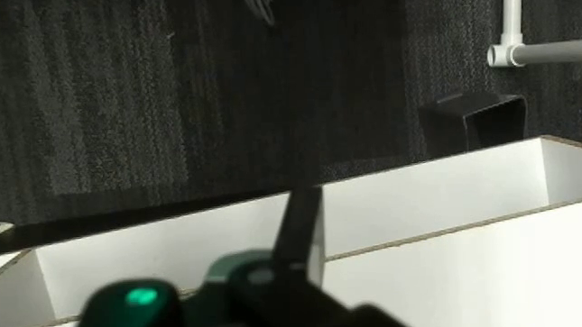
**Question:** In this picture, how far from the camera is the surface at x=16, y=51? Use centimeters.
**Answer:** ~121.2 centimeters

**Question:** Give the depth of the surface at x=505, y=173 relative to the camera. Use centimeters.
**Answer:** ~74.7 centimeters

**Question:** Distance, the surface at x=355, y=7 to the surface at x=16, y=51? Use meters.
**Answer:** ~0.588 meters

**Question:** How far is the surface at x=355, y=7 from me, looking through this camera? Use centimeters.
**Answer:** ~120.0 centimeters

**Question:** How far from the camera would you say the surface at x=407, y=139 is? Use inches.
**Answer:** ~48.4 inches

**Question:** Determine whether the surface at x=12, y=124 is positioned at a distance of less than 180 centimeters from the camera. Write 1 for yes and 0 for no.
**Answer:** 1

